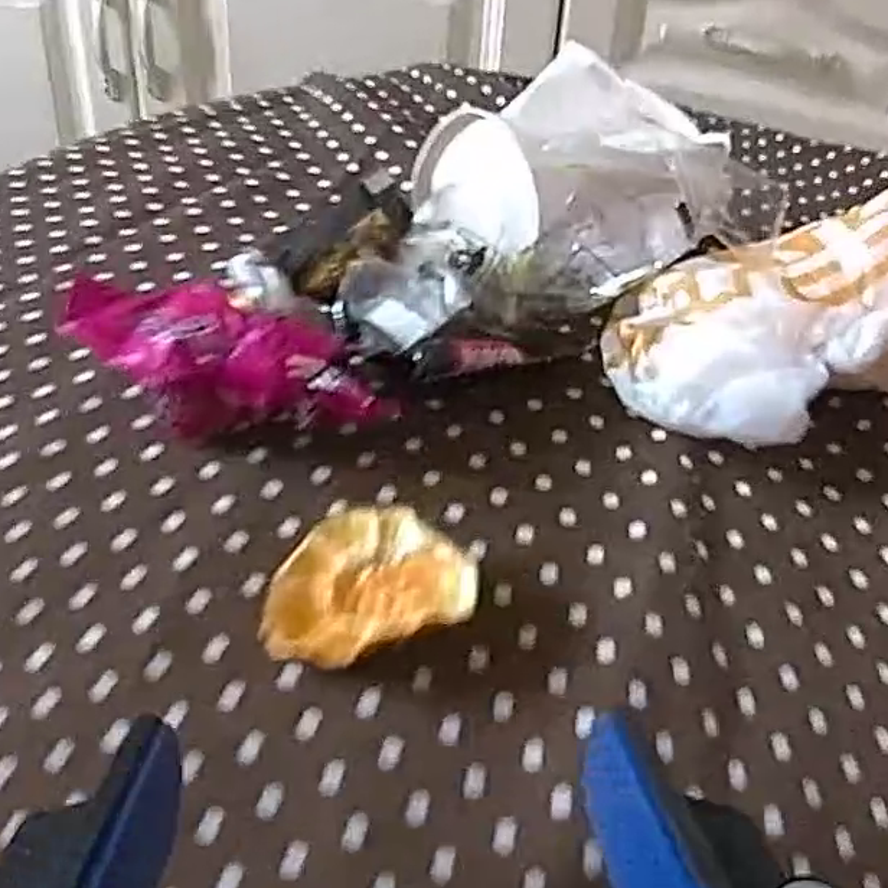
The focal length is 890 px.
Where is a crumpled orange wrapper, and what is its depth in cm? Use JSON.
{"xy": [369, 604], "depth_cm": 17.3}
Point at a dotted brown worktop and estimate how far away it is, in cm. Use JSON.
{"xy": [878, 698], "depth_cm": 16.4}
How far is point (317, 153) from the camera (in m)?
0.316
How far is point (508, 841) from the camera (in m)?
0.148
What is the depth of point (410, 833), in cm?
14.8
